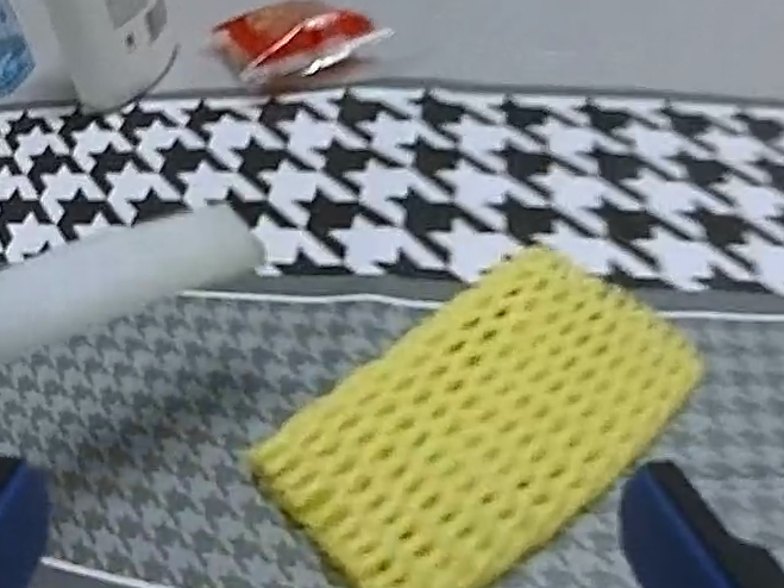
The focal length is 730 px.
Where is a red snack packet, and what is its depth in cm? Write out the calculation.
Position in the image: (294, 38)
Edge pixels: (228, 61), (365, 15)
Size in pixels = √((365 − 228)² + (61 − 15)²) = 145 px
Actual size ≈ 7.1 cm
Depth = focal length × actual size ÷ size in pixels = 730 × 7.1 ÷ 145 = 35.7 cm
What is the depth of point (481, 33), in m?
0.36
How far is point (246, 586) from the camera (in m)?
0.17
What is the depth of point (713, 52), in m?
0.32
